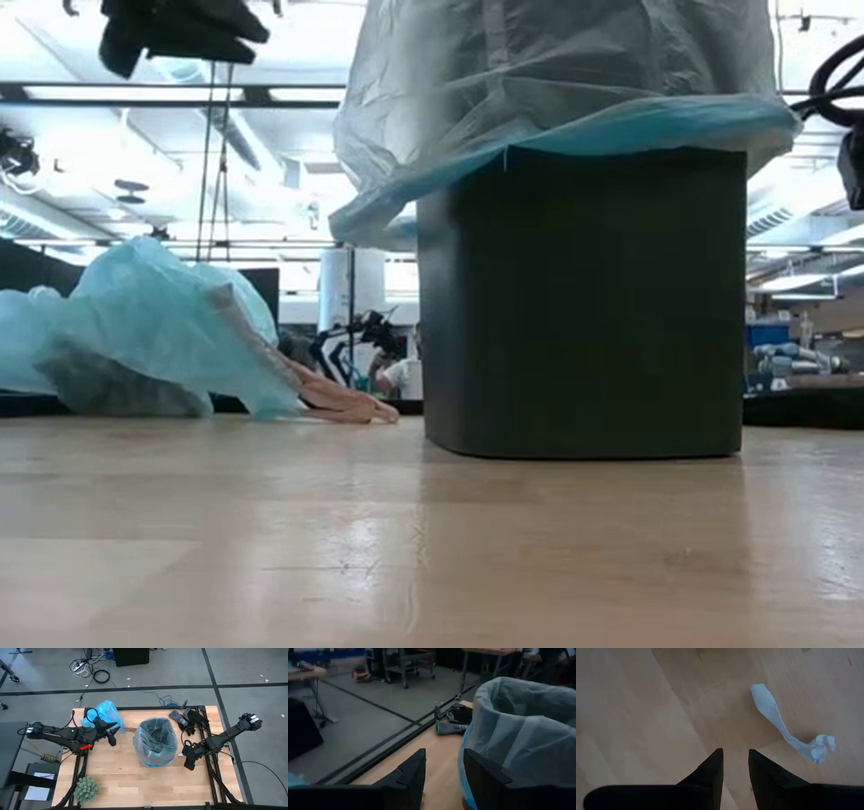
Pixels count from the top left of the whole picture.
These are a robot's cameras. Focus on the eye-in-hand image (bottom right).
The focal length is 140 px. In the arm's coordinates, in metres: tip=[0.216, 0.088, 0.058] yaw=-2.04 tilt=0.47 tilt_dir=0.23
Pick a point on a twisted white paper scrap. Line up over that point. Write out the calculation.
Twisted white paper scrap: pixel (787, 733)
Where the gripper would land: (747, 743)
Gap right in the image ≈ 0.045 m
Gap up in the image ≈ 0.013 m
Image right, in the arm's axes = (cos(yaw), sin(yaw)) = (cos(-2.04), sin(-2.04)) = (-0.452, -0.892)
Image up, in the arm's axes = (-sin(yaw), cos(yaw)) = (0.892, -0.452)
Move = gap right × image right + gap up × image up = 0.045 × (-0.452, -0.892) + 0.013 × (0.892, -0.452) = (-0.009, -0.046) m
Goal = tip + move = (0.216, 0.088) + (-0.009, -0.046) = (0.207, 0.042) m
Distance to move = √((-0.009)² + (-0.046)²) = 0.047 m
Lined up before the move (within 0.02 m)? 0.047 ≥ 0.02, so no
